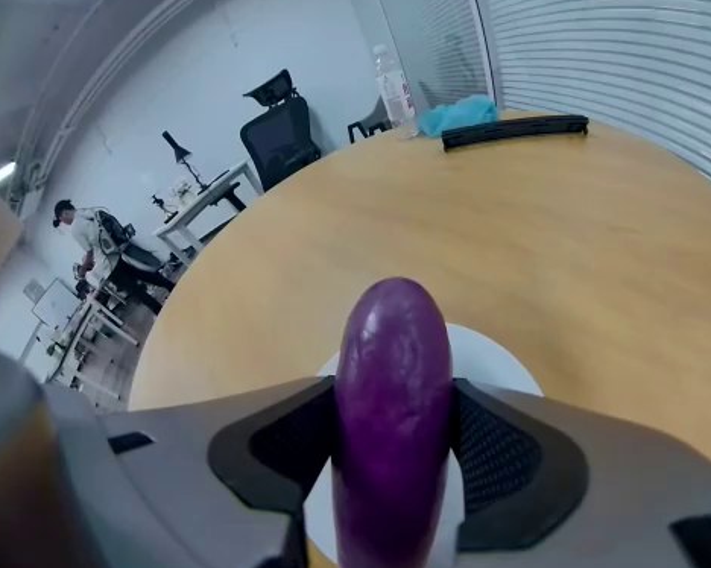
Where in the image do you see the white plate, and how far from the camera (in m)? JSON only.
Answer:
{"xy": [503, 368], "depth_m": 0.112}

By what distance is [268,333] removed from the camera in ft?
0.79

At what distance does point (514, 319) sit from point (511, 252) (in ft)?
0.23

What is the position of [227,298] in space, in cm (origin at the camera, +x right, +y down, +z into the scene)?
(-19.4, 2.3, 33.7)

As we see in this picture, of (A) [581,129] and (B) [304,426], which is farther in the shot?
(A) [581,129]

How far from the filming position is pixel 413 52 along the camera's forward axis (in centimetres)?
92.5

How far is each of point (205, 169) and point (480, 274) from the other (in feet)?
11.86

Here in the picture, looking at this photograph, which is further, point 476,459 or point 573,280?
point 573,280

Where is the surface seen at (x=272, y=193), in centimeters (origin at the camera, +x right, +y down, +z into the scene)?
(-25.2, -26.1, 64.7)

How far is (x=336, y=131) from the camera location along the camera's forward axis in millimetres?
2467

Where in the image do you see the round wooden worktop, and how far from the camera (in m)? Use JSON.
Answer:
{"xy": [567, 233], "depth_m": 0.150}

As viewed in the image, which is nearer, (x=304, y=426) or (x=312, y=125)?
(x=304, y=426)

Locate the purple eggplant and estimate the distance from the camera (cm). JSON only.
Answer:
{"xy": [394, 345], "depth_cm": 8.1}

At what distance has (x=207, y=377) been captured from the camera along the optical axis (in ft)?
0.79

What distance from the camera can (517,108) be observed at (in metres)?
0.49

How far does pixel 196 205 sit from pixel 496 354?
2.00 meters

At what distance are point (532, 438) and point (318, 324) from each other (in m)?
0.19

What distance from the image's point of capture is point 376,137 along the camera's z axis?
649 millimetres

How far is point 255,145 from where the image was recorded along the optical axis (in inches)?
53.07

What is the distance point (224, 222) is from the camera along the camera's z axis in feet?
11.51
